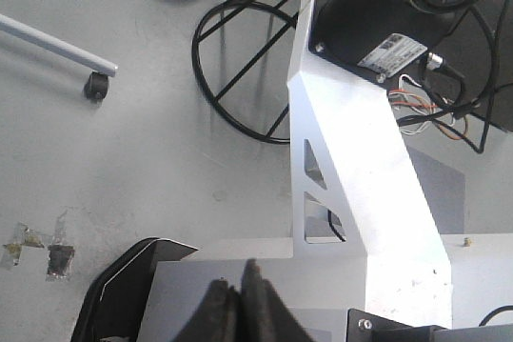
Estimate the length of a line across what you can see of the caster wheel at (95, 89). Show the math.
Actual span ≈ 7.3 cm
Edges: (90, 99), (103, 74)
Span in pixels = √((103 - 90)² + (99 - 74)²) = 28 px
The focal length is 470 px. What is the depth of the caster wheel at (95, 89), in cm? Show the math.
Distance from the camera = focal length × actual span / span in pixels = 470 × 7.3 / 28 = 122.5 cm
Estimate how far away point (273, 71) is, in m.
1.503
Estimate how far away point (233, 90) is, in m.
1.407
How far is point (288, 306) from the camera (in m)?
0.585
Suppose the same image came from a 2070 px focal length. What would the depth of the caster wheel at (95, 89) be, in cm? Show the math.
Distance from the camera = focal length × actual span / span in pixels = 2070 × 7.3 / 28 = 539.7 cm
